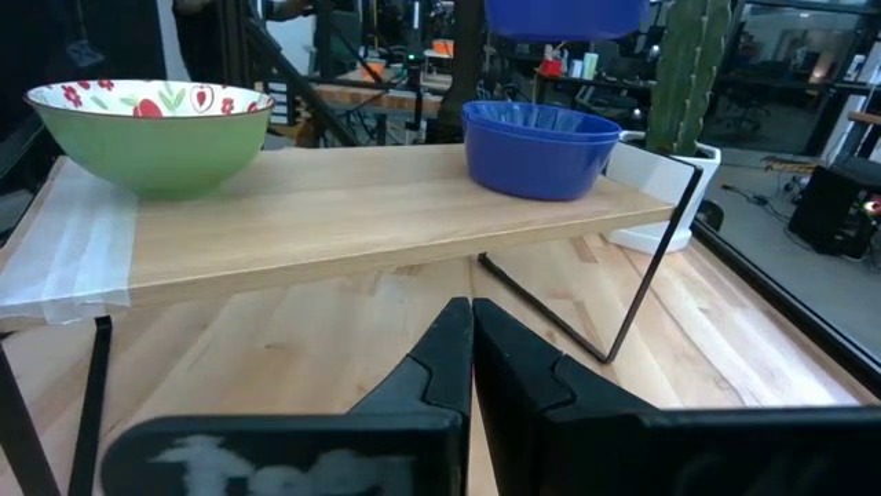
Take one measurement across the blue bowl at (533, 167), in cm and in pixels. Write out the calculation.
Actual size ≈ 9.7 cm
Edge pixels: (466, 153), (600, 171)
Size in the image = √((600 - 466)² + (171 - 153)²) = 135 px
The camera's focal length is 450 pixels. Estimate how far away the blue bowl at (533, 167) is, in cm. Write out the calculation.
Distance = focal length × actual size / size in the image = 450 × 9.7 / 135 = 32.3 cm
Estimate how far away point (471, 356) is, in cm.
7.8
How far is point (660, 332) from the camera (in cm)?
44.0
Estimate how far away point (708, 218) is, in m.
0.703
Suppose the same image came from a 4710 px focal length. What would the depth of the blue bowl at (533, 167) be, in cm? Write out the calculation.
Distance = focal length × actual size / size in the image = 4710 × 9.7 / 135 = 338.4 cm
